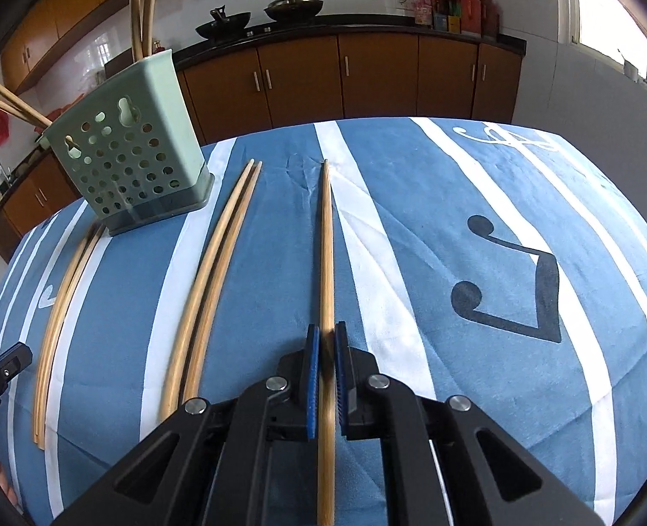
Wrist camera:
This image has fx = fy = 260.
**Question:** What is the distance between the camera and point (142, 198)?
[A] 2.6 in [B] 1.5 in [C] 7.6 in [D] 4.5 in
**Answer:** [C] 7.6 in

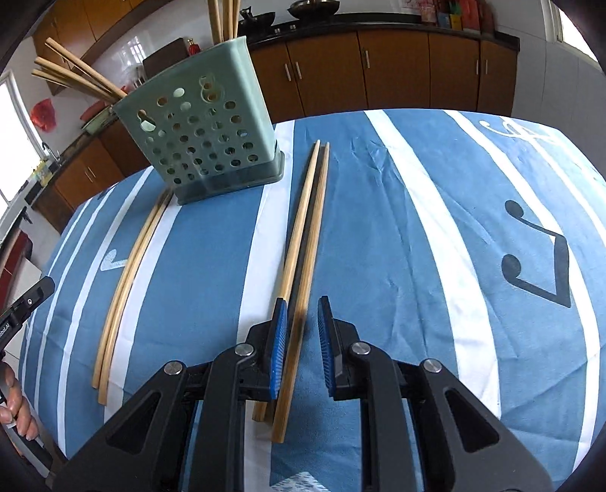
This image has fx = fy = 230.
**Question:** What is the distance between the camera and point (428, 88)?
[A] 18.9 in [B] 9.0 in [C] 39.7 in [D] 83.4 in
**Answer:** [C] 39.7 in

